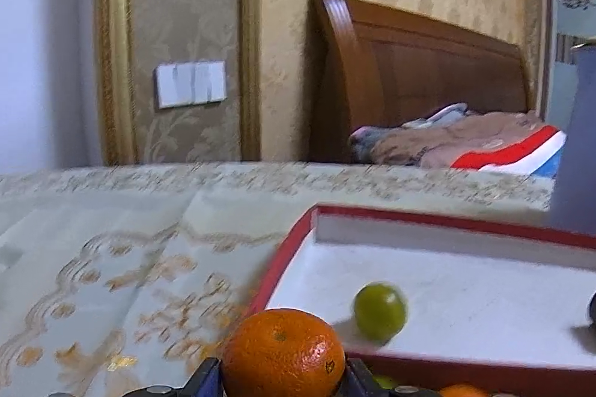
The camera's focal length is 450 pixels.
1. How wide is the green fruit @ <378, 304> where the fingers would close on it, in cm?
3.3 cm.
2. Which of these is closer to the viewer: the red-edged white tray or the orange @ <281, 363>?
The orange.
